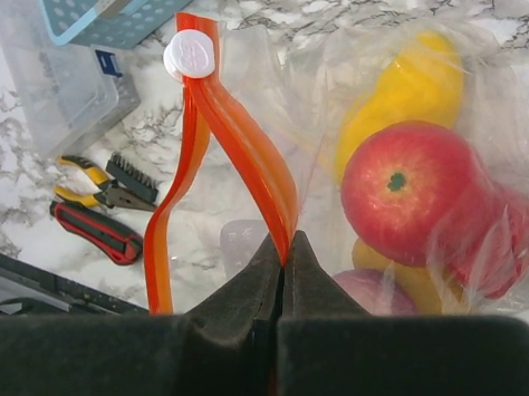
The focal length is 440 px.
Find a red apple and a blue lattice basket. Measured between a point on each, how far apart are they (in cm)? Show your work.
Red apple: at (421, 200), depth: about 20.4 cm
Blue lattice basket: at (128, 16), depth: about 40.0 cm
Gap in the image plane: about 27.0 cm
Depth gap = 40.0 - 20.4 = 19.6 cm
Straight-line distance = sqrt(gap in the image plane^2 + depth gap^2) = sqrt(27.0^2 + 19.6^2) = 33.4 cm
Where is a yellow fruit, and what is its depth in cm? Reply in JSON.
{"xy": [421, 86], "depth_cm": 27.5}
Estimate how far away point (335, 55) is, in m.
0.36
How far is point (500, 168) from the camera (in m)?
0.30
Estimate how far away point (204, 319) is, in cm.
7.7
